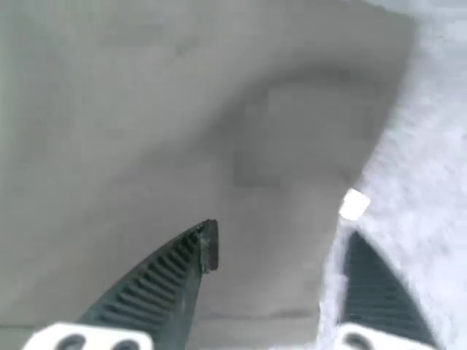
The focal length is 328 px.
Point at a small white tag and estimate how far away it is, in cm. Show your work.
Location: (355, 204)
Edge pixels: (346, 219), (360, 193)
Span in pixels = √((360 − 346)² + (219 − 193)²) = 30 px
Physical span ≈ 1.6 cm
Distance = focal length × physical span / span in pixels = 328 × 1.6 / 30 = 17.5 cm
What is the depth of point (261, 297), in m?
0.189
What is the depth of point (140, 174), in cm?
16.1
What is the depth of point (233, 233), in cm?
17.7
